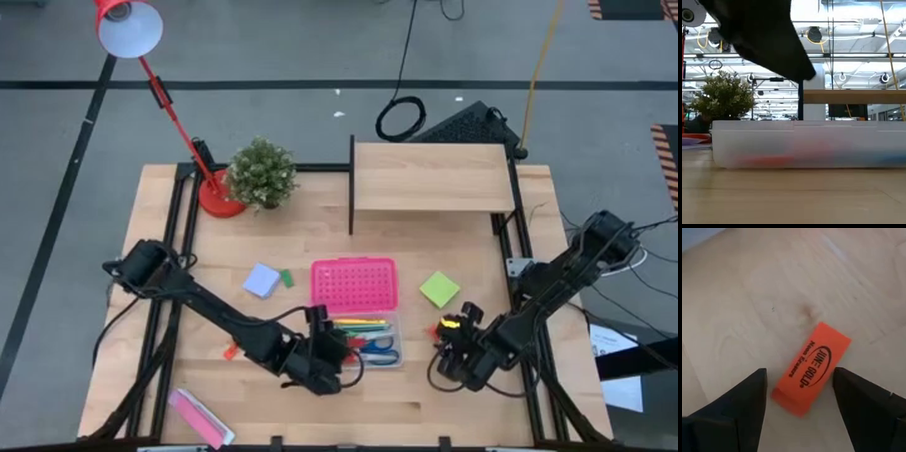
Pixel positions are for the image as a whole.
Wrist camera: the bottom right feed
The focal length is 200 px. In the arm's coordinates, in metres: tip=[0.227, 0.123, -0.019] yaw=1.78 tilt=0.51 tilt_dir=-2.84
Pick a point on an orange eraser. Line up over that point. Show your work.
Orange eraser: at (811, 368)
Spot straight below the gripper: (800, 375)
Gap right in the picture ≈ 0.005 m
Gap up in the picture ≈ 0.004 m
Picture right, in the arm's axes = (cos(yaw), sin(yaw)) = (cos(1.78), sin(1.78)) = (-0.208, 0.978)
Picture up, in the arm's axes = (-sin(yaw), cos(yaw)) = (-0.978, -0.208)
Move = gap right × picture right + gap up × picture up = 0.005 × (-0.208, 0.978) + 0.004 × (-0.978, -0.208) = (-0.005, 0.004) m
Target = tip + move = (0.227, 0.123) + (-0.005, 0.004) = (0.222, 0.127) m
Length of the move = √((-0.005)² + 0.004²) = 0.006 m
Lined up already (within 0.02 m)? 0.006 < 0.02, so yes
